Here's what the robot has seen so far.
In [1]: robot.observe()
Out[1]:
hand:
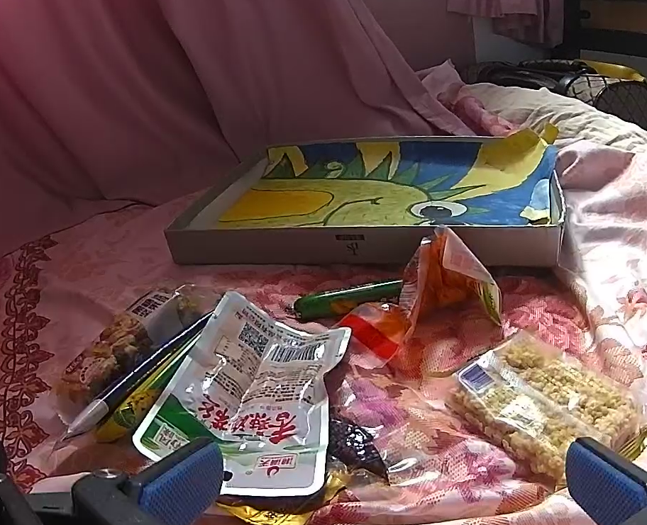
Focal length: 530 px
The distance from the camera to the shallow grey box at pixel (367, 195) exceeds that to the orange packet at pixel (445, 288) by 20.4 centimetres.
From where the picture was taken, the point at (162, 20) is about 70.6 centimetres away.
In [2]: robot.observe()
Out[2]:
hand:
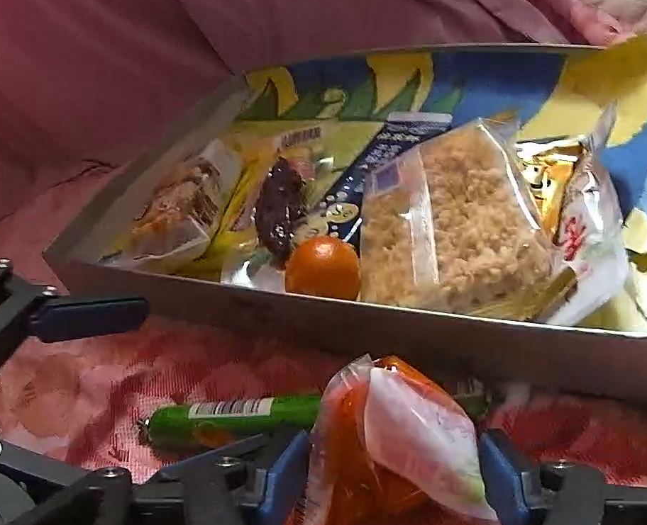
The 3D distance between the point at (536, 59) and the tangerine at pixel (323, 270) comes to 23.9 centimetres.
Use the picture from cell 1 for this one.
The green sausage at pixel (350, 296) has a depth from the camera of 38.7 centimetres.
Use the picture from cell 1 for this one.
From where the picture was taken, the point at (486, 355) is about 29.4 centimetres away.
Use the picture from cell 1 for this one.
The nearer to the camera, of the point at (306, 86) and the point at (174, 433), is the point at (174, 433).
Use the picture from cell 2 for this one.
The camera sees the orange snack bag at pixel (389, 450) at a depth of 11.5 centimetres.
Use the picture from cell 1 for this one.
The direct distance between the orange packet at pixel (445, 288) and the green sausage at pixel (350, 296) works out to 7.0 centimetres.
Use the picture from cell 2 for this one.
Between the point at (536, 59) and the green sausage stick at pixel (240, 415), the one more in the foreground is the green sausage stick at pixel (240, 415).
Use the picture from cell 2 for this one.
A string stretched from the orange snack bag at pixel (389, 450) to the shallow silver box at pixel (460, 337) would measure 6.5 centimetres.
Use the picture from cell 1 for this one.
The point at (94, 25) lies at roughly 65.0 centimetres from the camera.
